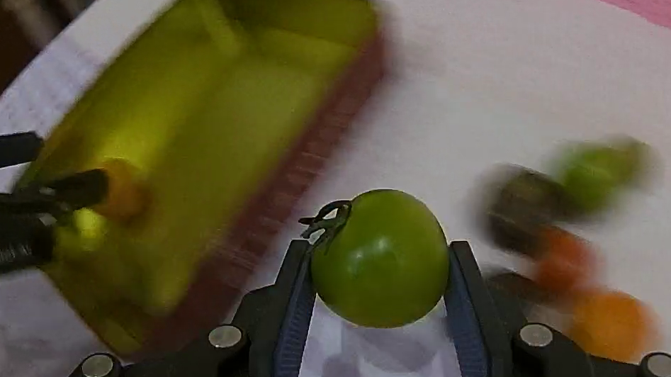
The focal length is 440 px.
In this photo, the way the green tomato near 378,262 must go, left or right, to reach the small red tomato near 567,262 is right.
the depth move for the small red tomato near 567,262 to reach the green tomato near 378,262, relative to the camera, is closer
